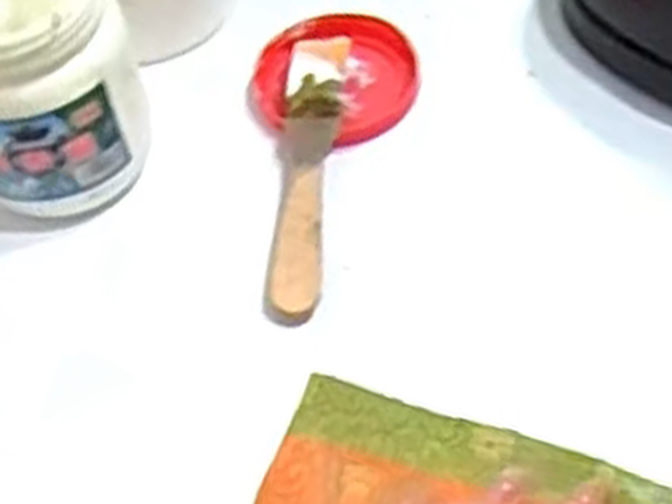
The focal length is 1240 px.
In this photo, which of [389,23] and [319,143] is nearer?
[319,143]

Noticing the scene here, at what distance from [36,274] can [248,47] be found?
148mm

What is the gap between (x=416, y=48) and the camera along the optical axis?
54.0 centimetres

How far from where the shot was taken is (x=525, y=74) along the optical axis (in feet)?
1.738

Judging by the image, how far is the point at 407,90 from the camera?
1.731 feet

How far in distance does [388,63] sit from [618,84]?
98mm

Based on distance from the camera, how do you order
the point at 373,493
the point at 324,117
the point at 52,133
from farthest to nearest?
the point at 324,117
the point at 52,133
the point at 373,493

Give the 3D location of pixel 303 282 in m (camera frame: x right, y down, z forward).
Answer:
(-0.012, 0.011, 0.465)

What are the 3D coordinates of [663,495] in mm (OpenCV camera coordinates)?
(106, 79, 405)

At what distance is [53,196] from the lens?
0.489 metres

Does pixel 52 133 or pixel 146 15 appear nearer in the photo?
pixel 52 133

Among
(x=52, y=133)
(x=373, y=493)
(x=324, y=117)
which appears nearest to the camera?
(x=373, y=493)

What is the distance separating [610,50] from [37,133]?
24.1 centimetres

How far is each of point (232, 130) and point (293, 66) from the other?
38 millimetres

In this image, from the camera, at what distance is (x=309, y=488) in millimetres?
420

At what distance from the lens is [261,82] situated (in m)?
0.535

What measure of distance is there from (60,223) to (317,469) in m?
0.159

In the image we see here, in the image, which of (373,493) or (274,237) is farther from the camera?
(274,237)

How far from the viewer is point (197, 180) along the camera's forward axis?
1.684 feet

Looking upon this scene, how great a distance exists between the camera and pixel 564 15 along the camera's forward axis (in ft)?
1.776

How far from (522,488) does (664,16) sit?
0.233m

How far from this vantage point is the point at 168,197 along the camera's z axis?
0.508 m

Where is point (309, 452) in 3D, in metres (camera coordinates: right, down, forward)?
(-0.009, 0.068, 0.427)
